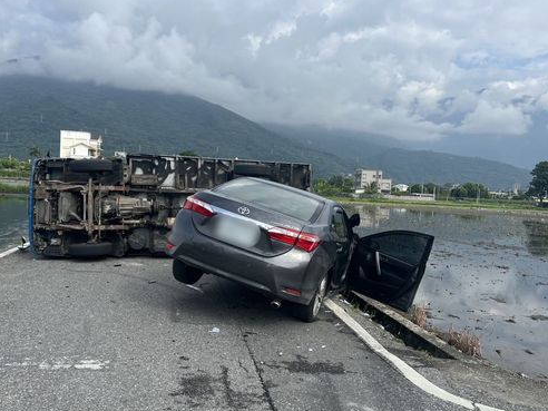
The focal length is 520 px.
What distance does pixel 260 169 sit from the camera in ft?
35.5

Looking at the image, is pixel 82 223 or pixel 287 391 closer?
pixel 287 391

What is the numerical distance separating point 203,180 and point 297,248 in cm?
566

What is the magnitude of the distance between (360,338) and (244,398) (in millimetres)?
2190

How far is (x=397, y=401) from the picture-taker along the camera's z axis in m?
3.85

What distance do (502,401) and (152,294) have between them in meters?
4.35

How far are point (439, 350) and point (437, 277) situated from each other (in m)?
8.45

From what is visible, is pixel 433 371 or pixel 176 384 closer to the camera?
pixel 176 384

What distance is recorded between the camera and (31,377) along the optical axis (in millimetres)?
3796

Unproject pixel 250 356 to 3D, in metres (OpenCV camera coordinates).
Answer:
(-0.22, 1.36, 4.64)

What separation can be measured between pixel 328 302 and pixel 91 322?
3.36 m

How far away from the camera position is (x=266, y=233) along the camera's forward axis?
5.37 meters

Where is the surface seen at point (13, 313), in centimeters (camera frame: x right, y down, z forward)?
(-277, 115, 546)

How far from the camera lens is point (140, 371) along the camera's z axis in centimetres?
405

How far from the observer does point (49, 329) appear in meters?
4.97

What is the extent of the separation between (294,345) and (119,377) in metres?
1.84

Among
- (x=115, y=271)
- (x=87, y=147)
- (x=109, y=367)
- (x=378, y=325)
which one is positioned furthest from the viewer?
(x=87, y=147)

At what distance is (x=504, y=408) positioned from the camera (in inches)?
154

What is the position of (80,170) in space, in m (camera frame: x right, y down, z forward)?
(-3.43, -0.61, 9.15)

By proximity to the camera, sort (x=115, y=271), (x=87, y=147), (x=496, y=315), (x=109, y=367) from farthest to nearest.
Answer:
(x=87, y=147) > (x=496, y=315) > (x=115, y=271) > (x=109, y=367)

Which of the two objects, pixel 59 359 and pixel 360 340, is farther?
pixel 360 340

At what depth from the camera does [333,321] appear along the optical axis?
6.28 m

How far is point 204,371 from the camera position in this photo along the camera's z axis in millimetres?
4161
